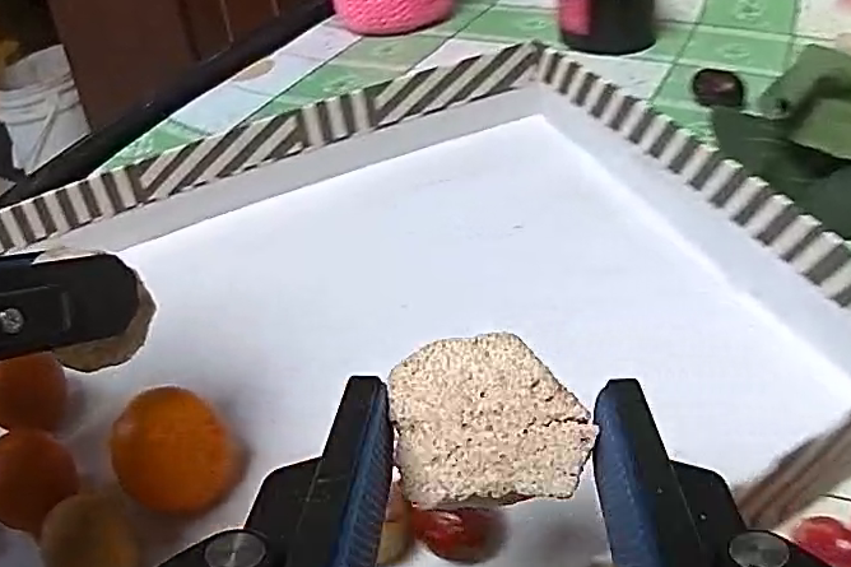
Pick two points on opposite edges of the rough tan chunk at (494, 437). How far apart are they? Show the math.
Real size ≈ 2.7 cm
Endpoints: (480, 334), (504, 504)
Apparent size = √((504 − 480)² + (504 − 334)²) = 172 px
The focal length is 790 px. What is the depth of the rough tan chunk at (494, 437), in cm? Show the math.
Depth = focal length × real size ÷ apparent size = 790 × 2.7 ÷ 172 = 12.4 cm
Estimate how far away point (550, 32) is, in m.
0.46
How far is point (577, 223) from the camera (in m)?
0.29
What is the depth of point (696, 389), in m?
0.22
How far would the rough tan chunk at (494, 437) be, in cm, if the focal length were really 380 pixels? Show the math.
Depth = focal length × real size ÷ apparent size = 380 × 2.7 ÷ 172 = 6.0 cm
